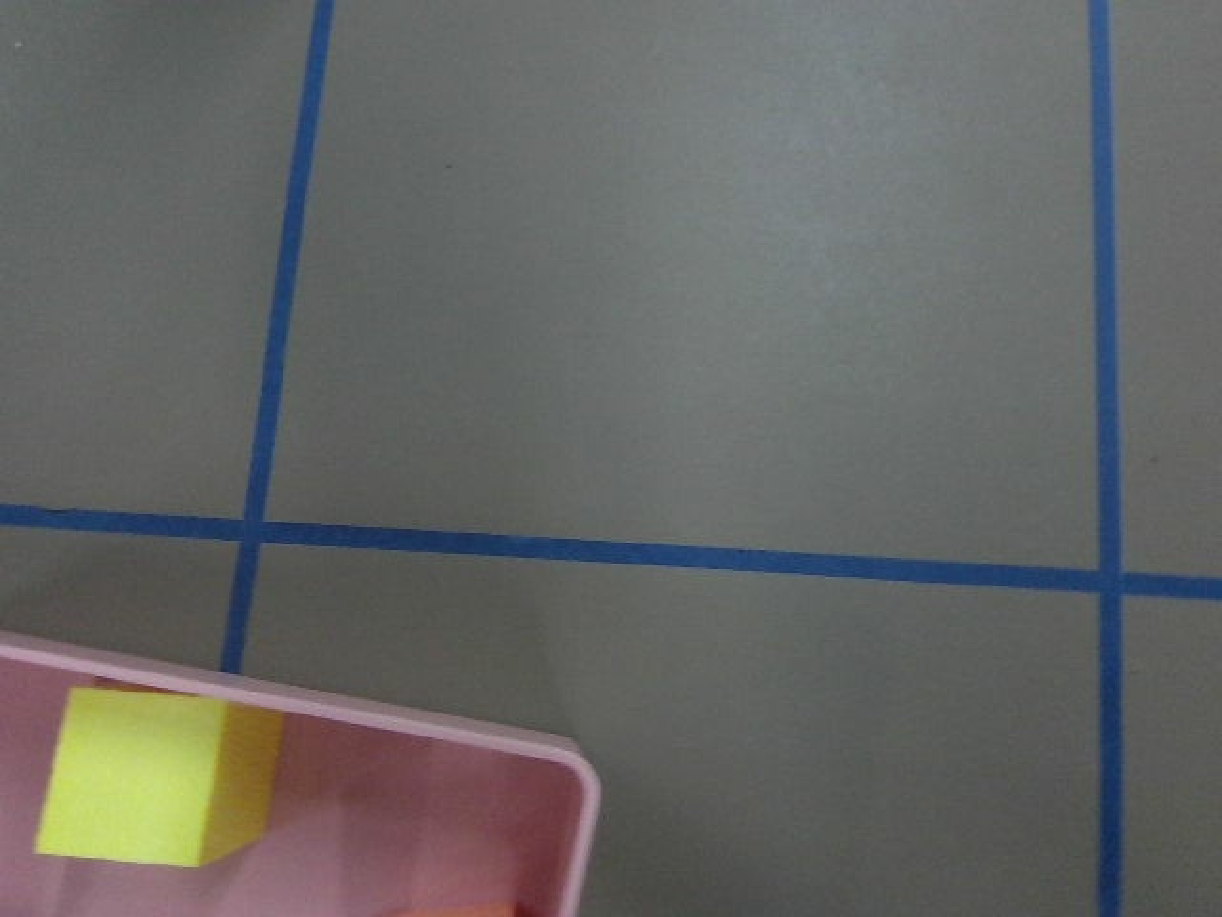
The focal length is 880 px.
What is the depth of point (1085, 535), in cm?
40.3
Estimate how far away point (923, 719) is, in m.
0.39
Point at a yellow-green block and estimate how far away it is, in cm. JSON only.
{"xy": [163, 778], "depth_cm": 33.1}
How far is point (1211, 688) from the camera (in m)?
0.39
